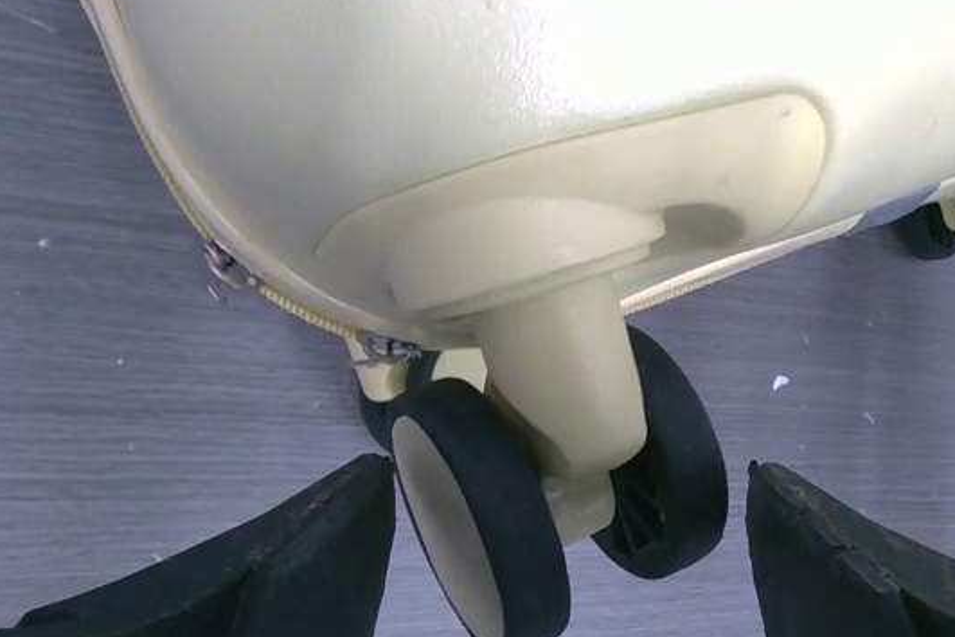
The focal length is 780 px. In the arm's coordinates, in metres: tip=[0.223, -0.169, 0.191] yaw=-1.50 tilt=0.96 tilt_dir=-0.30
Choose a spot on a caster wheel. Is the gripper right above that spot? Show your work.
Caster wheel: at (472, 492)
Going straight down, the gripper lands at: (567, 481)
Error right in the image ≈ -0.021 m
Error up in the image ≈ -0.001 m
Image right, in the arm's axes = (cos(yaw), sin(yaw)) = (cos(-1.50), sin(-1.50)) = (0.071, -0.997)
Image up, in the arm's axes = (-sin(yaw), cos(yaw)) = (0.997, 0.071)
Move = error right × image right + error up × image up = -0.021 × (0.071, -0.997) + (-0.001) × (0.997, 0.071) = (-0.002, 0.021) m
New position = tip + move = (0.223, -0.169) + (-0.002, 0.021) = (0.221, -0.148) m
Length of the move = √((-0.002)² + 0.021²) = 0.021 m
Lined up (within 0.02 m)? 0.021 ≥ 0.02, so no
